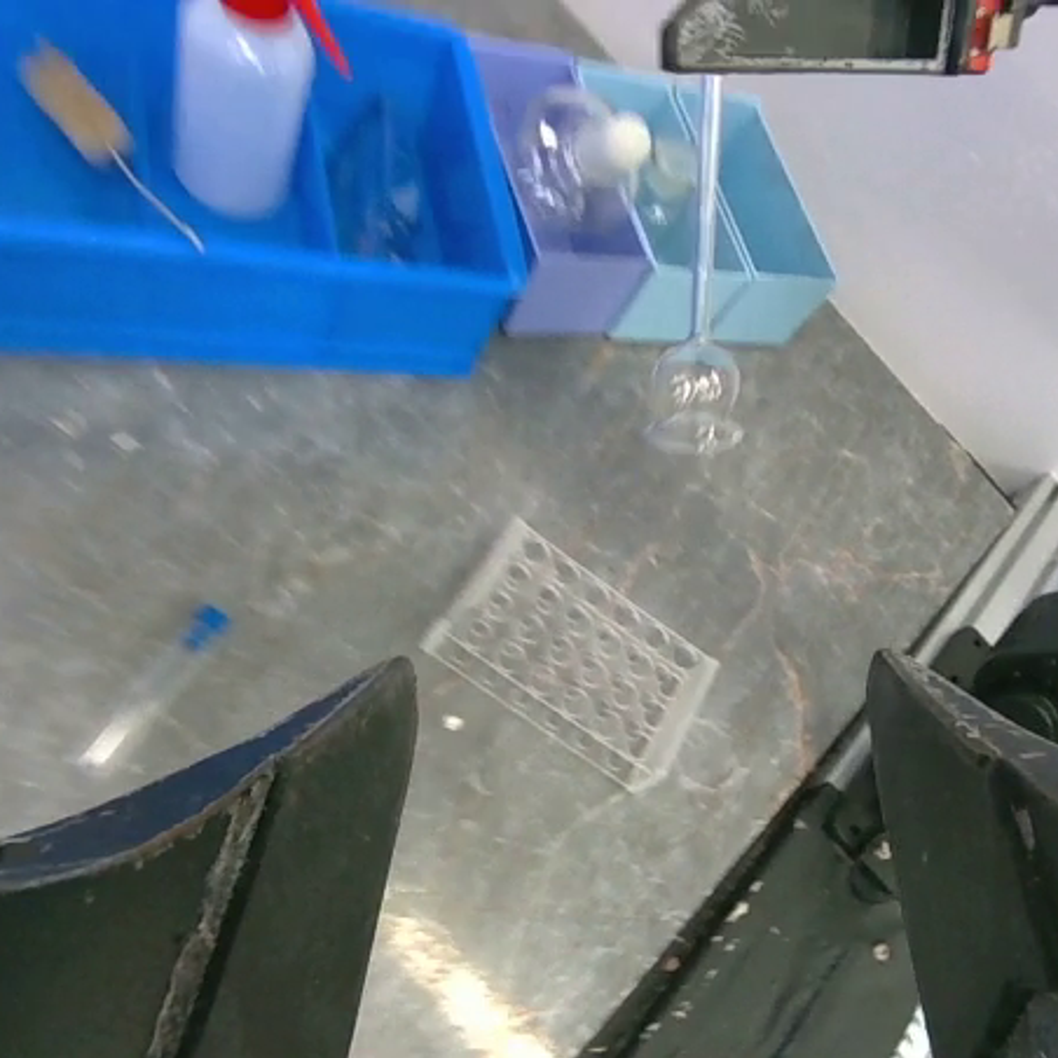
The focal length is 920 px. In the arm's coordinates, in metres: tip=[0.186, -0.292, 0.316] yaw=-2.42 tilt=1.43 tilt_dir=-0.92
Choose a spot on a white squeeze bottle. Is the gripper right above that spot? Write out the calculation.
White squeeze bottle: at (246, 59)
Where the gripper would land: (349, 945)
Gap right in the image ≈ -0.126 m
Gap up in the image ≈ 0.363 m
Image right, in the arm's axes = (cos(yaw), sin(yaw)) = (cos(-2.42), sin(-2.42)) = (-0.751, -0.661)
Image up, in the arm's axes = (-sin(yaw), cos(yaw)) = (0.661, -0.751)
Move = gap right × image right + gap up × image up = -0.126 × (-0.751, -0.661) + 0.363 × (0.661, -0.751) = (0.335, -0.189) m
New position = tip + move = (0.186, -0.292) + (0.335, -0.189) = (0.521, -0.481) m
Distance to move = √(0.335² + (-0.189)²) = 0.385 m
Lined up (within 0.02 m)? 0.385 ≥ 0.02, so no
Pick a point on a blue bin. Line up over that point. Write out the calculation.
Blue bin: at (26, 246)
Where the gripper would land: (349, 945)
Gap right in the image ≈ -0.181 m
Gap up in the image ≈ 0.239 m
Image right, in the arm's axes = (cos(yaw), sin(yaw)) = (cos(-2.42), sin(-2.42)) = (-0.751, -0.661)
Image up, in the arm's axes = (-sin(yaw), cos(yaw)) = (0.661, -0.751)
Move = gap right × image right + gap up × image up = -0.181 × (-0.751, -0.661) + 0.239 × (0.661, -0.751) = (0.294, -0.060) m
New position = tip + move = (0.186, -0.292) + (0.294, -0.060) = (0.480, -0.352) m
Distance to move = √(0.294² + (-0.060)²) = 0.300 m
Lined up before moving (within 0.02 m)? 0.300 ≥ 0.02, so no
